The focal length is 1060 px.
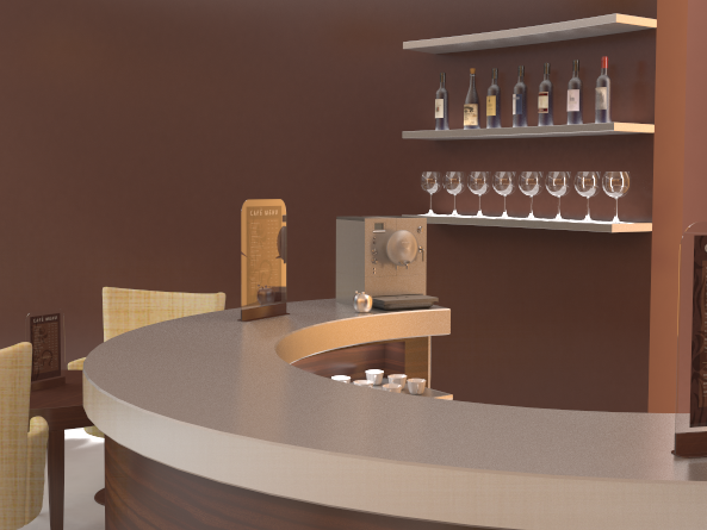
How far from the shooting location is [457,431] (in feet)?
6.66

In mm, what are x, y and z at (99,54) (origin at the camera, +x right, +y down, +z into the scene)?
(-1586, -1323, 6712)

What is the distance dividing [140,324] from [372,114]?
5.48 feet

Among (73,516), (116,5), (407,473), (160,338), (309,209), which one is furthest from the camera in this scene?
(116,5)

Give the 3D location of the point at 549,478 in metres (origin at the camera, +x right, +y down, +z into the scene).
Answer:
(0.32, 0.35, 1.73)

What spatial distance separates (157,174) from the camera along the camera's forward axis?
659cm

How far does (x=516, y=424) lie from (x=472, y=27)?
11.6 ft

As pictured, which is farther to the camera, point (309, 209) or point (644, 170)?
point (309, 209)

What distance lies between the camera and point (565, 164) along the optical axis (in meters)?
4.87

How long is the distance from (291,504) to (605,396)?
3017 mm

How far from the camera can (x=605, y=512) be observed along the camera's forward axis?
1.71 m

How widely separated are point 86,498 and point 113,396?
318cm

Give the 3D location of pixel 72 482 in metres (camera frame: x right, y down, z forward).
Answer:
(-1.46, 1.13, 5.61)

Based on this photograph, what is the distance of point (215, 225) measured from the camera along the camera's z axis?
6419 millimetres

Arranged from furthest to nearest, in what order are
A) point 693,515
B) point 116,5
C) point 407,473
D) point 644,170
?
1. point 116,5
2. point 644,170
3. point 407,473
4. point 693,515

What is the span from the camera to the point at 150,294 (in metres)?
5.67

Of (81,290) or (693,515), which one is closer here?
(693,515)

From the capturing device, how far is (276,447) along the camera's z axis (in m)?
1.95

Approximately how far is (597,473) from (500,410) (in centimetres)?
50

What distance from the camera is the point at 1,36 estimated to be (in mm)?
6982

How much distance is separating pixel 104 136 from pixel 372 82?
1957 millimetres

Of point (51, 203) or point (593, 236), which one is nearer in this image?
point (593, 236)

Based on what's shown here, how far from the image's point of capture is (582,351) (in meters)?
4.85
